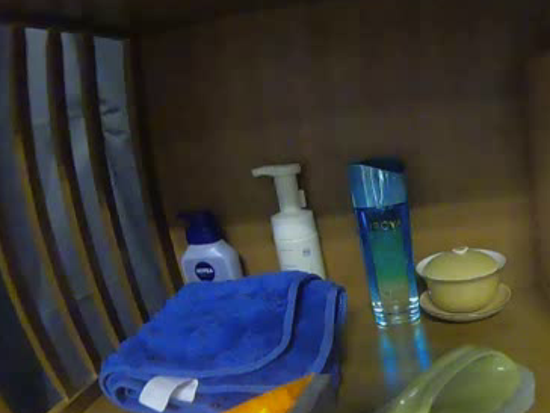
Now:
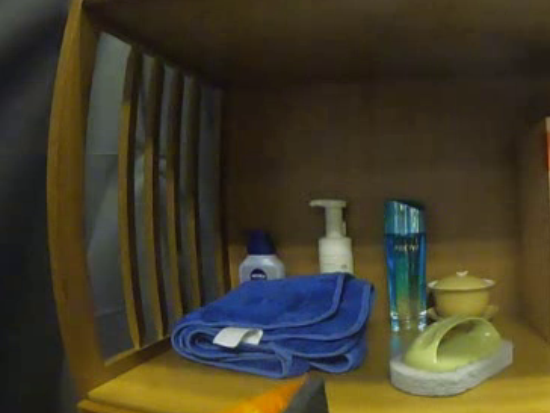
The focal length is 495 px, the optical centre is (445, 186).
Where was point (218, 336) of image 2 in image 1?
[144, 392]
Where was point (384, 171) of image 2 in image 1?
[349, 118]
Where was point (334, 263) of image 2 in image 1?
[293, 250]
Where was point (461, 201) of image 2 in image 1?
[454, 149]
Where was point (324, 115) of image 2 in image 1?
[262, 51]
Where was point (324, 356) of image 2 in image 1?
out of view
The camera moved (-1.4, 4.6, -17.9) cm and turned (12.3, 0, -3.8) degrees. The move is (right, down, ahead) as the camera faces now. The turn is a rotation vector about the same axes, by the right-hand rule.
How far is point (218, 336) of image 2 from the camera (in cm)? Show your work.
Match in image 1: (144, 392)
Lens distortion: too large to triangulate
Depth by eye ≈ 41.5 cm
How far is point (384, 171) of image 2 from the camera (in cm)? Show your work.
Match in image 1: (349, 118)
Lens distortion: too large to triangulate
Depth by eye ≈ 69.3 cm
